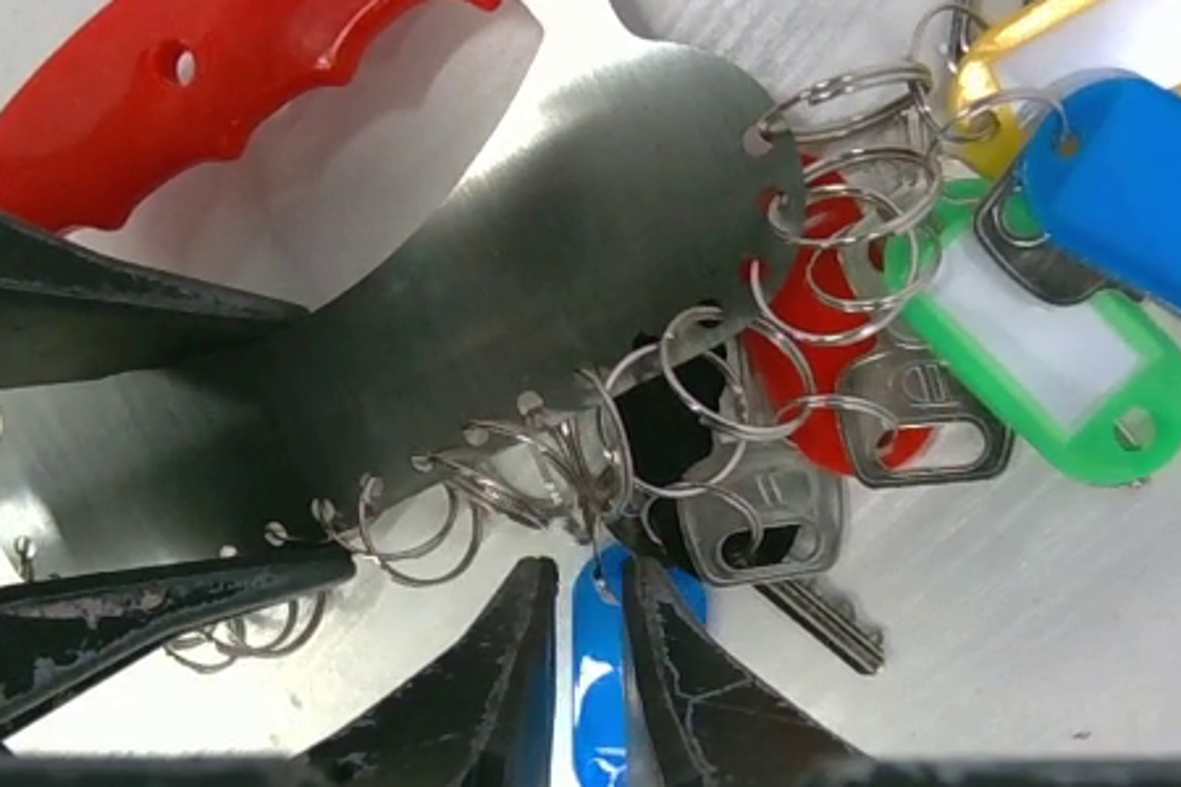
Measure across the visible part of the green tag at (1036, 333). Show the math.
Actual span ≈ 4.5 cm
Edges: (921, 231), (1175, 455)
Apparent span = √((1175 − 921)² + (455 − 231)²) = 339 px
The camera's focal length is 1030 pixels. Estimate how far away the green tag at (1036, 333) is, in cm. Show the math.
Distance from the camera = focal length × actual span ÷ apparent span = 1030 × 4.5 ÷ 339 = 13.7 cm
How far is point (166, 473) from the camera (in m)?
0.171
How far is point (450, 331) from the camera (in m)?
0.157
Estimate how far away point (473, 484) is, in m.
0.162
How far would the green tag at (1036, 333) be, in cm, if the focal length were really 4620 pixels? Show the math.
Distance from the camera = focal length × actual span ÷ apparent span = 4620 × 4.5 ÷ 339 = 61.3 cm
